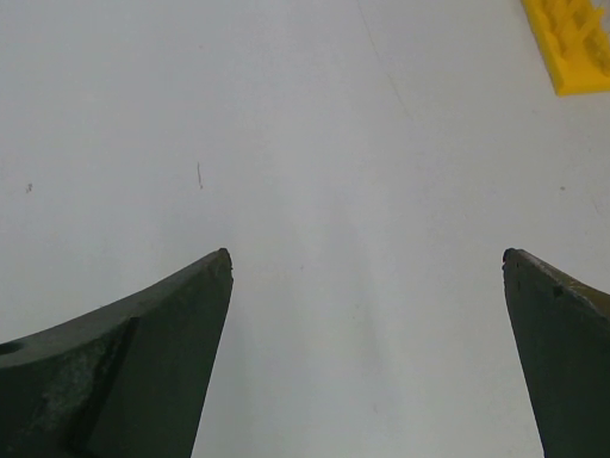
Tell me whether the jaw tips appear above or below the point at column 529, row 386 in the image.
In the image, the jaw tips are above the point at column 529, row 386.
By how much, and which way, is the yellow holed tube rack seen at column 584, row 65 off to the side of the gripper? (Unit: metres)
I'd say 0.227 metres to the right.
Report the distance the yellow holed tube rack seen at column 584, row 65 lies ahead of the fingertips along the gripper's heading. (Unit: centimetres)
Approx. 34.5 centimetres.
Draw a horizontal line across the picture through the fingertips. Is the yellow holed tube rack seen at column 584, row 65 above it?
Yes.
